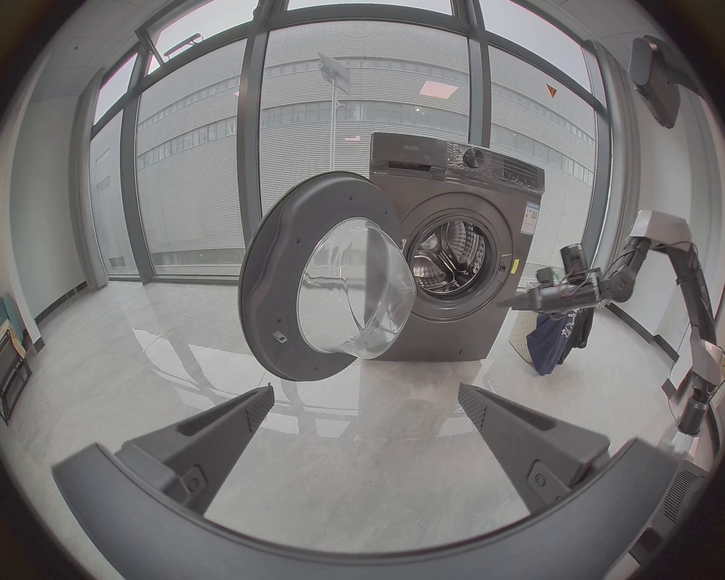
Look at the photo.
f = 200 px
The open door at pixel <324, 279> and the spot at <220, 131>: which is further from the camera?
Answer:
It's the spot at <220, 131>.
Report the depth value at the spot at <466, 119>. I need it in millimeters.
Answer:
Its depth is about 947 millimeters.
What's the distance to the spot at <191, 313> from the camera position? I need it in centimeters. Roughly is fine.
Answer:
Roughly 103 centimeters from the viewpoint.
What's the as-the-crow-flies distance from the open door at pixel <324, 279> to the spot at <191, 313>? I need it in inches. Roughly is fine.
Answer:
Around 50 inches.
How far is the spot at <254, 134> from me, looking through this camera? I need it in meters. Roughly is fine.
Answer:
0.98 meters.
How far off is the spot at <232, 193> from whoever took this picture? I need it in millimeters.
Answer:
1165 millimeters or so.
